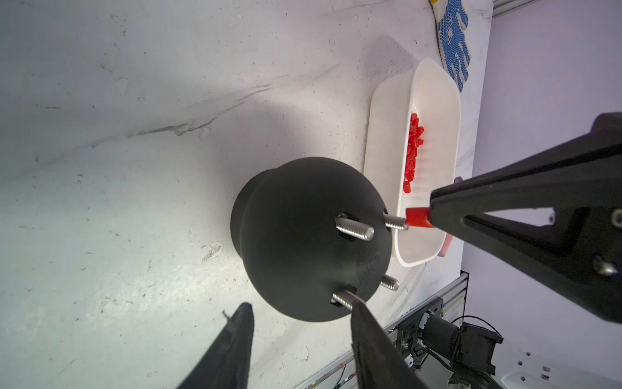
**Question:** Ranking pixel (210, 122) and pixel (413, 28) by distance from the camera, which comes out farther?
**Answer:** pixel (413, 28)

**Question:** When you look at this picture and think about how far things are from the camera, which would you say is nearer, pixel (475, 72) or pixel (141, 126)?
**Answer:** pixel (141, 126)

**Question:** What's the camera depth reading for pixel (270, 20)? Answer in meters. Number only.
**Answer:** 0.204

